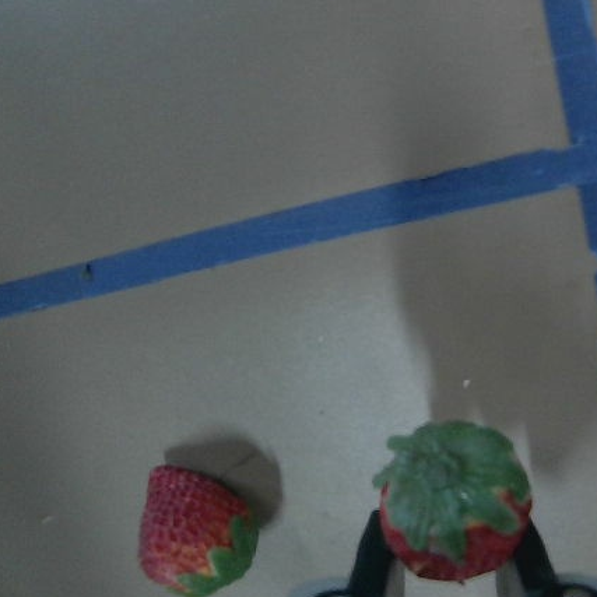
[request] In the real world, how wide is the strawberry (meters)? Number only.
[reply] 0.032
